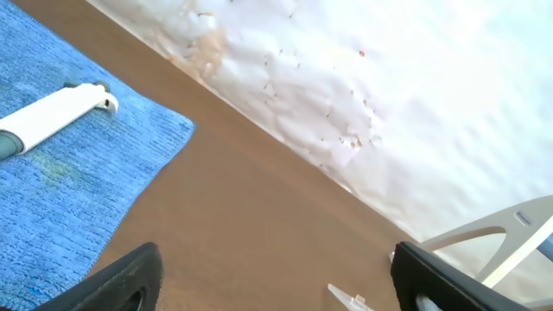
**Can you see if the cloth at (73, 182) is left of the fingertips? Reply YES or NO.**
YES.

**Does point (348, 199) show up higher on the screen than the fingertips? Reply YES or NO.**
YES.

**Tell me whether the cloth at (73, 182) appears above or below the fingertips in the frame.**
Above.

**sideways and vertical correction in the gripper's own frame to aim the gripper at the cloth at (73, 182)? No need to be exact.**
19 centimeters left and 6 centimeters down.

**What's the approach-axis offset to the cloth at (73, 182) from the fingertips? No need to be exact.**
About 13 centimeters.

